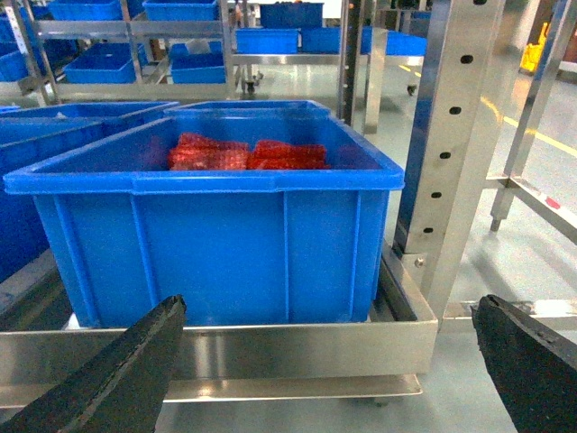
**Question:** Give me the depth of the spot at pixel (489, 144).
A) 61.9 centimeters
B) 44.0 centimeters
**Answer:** B) 44.0 centimeters

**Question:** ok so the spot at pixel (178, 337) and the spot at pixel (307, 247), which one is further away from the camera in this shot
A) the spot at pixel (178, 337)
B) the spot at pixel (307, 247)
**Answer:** B) the spot at pixel (307, 247)

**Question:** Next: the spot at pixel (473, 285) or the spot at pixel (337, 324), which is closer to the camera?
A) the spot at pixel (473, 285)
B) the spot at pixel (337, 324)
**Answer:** B) the spot at pixel (337, 324)

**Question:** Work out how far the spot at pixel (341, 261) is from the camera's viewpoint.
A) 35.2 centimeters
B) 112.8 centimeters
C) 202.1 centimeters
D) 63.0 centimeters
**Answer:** A) 35.2 centimeters

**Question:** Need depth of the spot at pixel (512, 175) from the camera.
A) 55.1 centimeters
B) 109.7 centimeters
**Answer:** B) 109.7 centimeters

